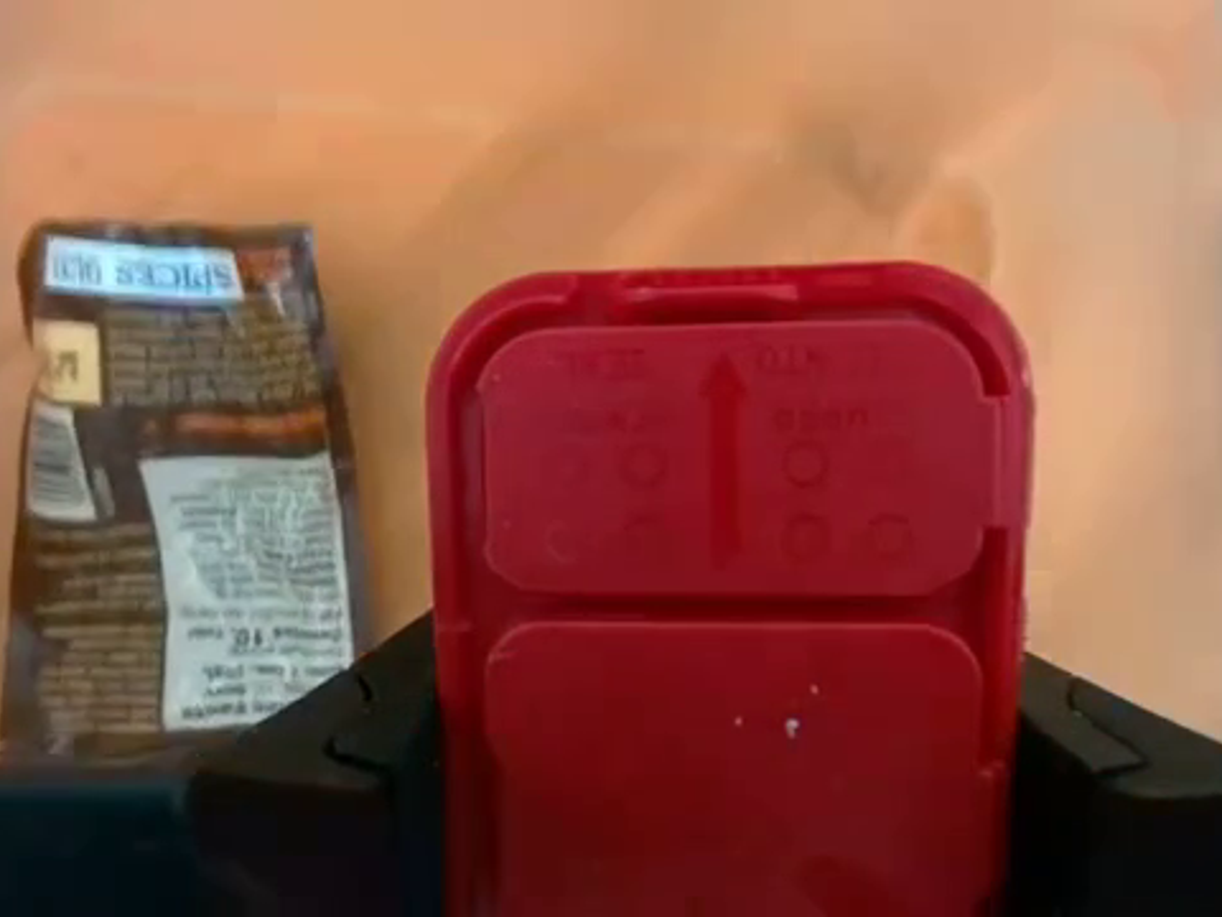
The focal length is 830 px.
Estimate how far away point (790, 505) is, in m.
0.062
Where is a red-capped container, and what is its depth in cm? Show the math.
Pixel: (729, 599)
Endpoints: (436, 589), (1019, 589)
Size in the image = 1019 − 436 = 583 px
Actual size ≈ 4.6 cm
Distance from the camera = focal length × actual size / size in the image = 830 × 4.6 / 583 = 6.5 cm
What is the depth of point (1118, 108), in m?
0.213
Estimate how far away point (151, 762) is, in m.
0.177
